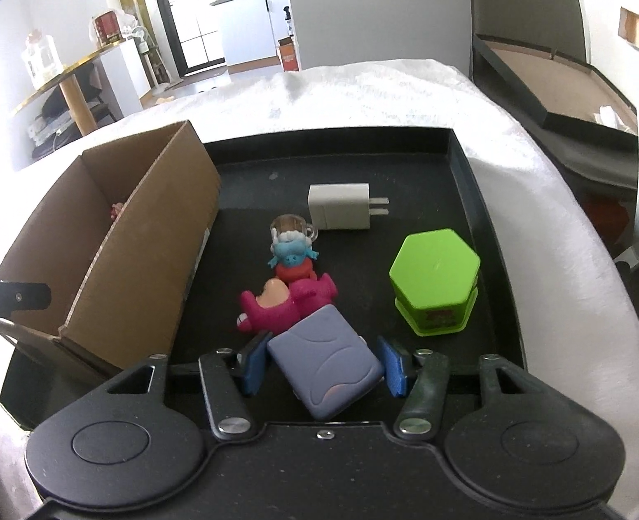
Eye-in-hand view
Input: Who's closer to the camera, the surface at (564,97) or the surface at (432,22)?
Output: The surface at (564,97)
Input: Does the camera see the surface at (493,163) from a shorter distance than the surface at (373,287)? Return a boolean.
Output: False
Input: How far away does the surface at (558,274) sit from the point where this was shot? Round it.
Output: Around 7 inches
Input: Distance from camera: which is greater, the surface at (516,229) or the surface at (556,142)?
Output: The surface at (556,142)
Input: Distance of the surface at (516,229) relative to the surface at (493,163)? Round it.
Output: Around 4 inches
